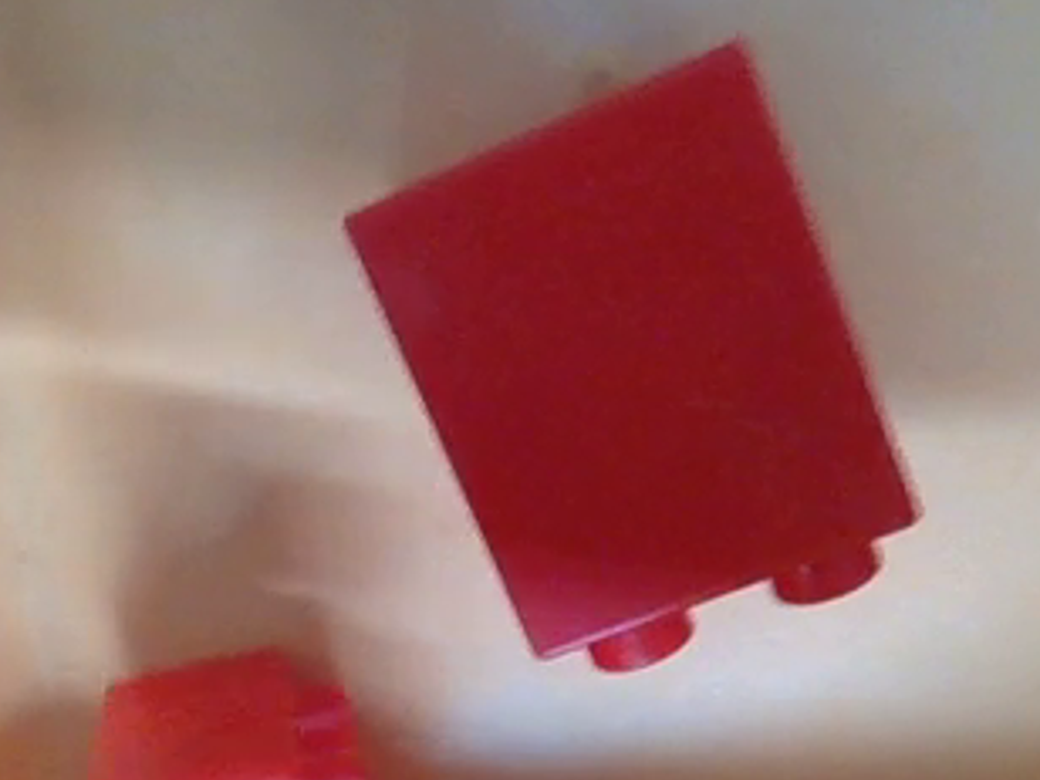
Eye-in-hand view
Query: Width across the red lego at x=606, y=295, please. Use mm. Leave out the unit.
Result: 30
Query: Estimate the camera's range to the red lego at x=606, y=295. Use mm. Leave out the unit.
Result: 96
